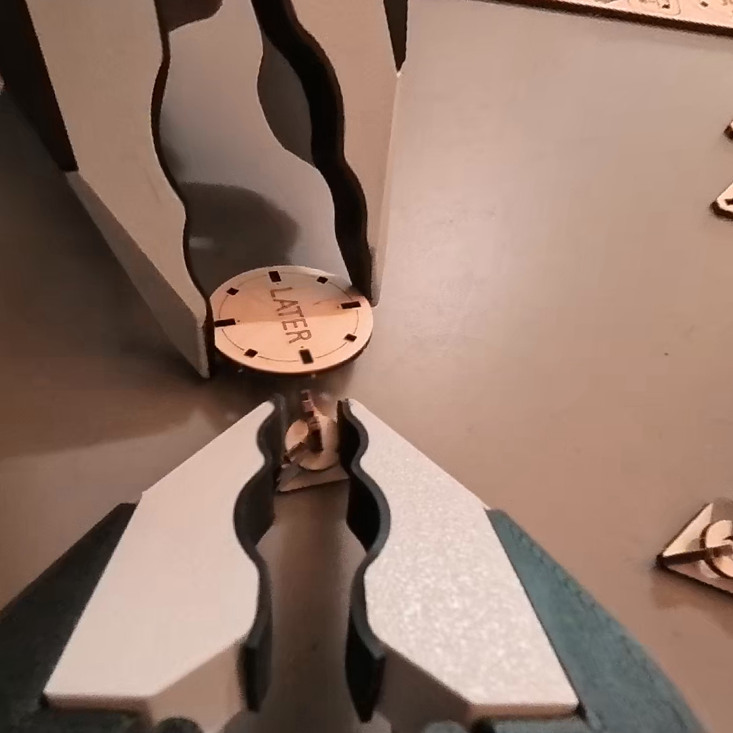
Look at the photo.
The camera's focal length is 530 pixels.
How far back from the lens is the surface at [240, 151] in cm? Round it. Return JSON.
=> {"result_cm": 21}
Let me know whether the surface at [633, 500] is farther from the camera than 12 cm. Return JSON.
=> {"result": true}
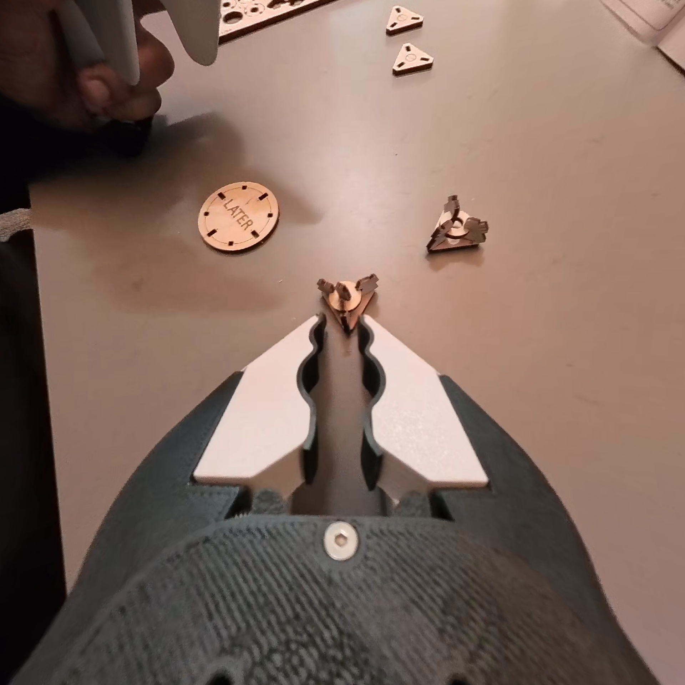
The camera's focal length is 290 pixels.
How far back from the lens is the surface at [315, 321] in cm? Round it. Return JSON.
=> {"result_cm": 12}
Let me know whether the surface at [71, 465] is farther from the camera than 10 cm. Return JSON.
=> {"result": true}
